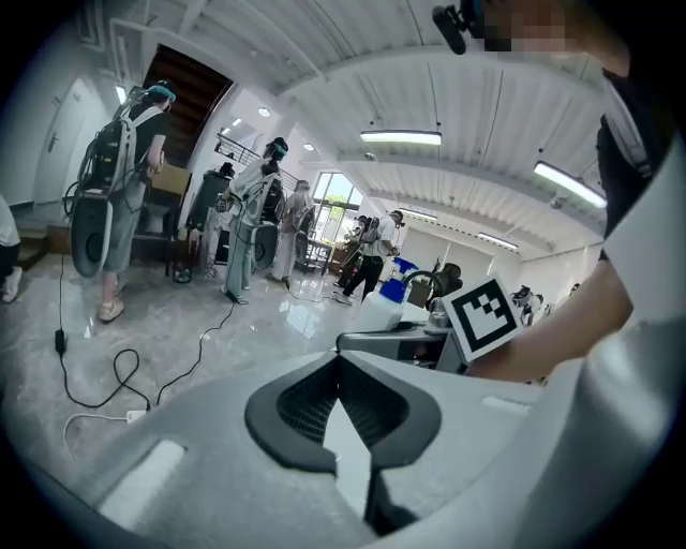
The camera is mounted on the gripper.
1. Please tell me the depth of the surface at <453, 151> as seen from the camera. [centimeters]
roughly 191 cm
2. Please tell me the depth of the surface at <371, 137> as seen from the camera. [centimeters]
roughly 203 cm
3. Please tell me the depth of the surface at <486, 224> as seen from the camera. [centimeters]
roughly 328 cm
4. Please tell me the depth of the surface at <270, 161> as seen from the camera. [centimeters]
roughly 125 cm
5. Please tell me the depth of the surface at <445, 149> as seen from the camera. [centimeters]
roughly 196 cm
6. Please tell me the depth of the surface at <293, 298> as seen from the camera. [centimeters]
roughly 210 cm
